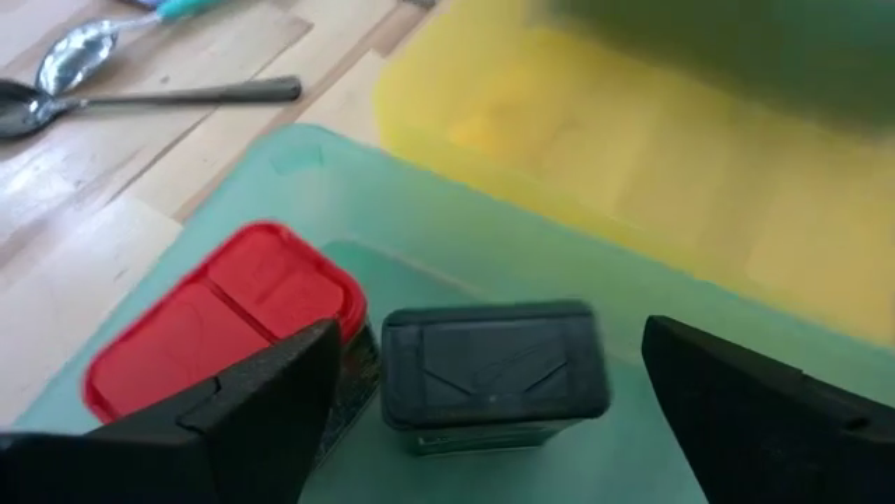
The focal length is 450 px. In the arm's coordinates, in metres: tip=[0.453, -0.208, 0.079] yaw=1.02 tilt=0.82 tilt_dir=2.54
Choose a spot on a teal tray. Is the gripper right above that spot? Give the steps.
Teal tray: at (437, 245)
Where the gripper would land: (493, 335)
Gap right in the picture ≈ -0.013 m
Gap up in the picture ≈ 0.071 m
Picture right, in the arm's axes = (cos(yaw), sin(yaw)) = (cos(1.02), sin(1.02)) = (0.523, 0.852)
Picture up, in the arm's axes = (-sin(yaw), cos(yaw)) = (-0.852, 0.523)
Move = gap right · picture right + gap up · picture up = -0.013 · (0.523, 0.852) + 0.071 · (-0.852, 0.523) = (-0.067, 0.026) m
Goal = tip + move = (0.453, -0.208) + (-0.067, 0.026) = (0.386, -0.182) m
Length of the move = √((-0.067)² + 0.026²) = 0.072 m
Lined up (within 0.02 m)? 0.072 ≥ 0.02, so no
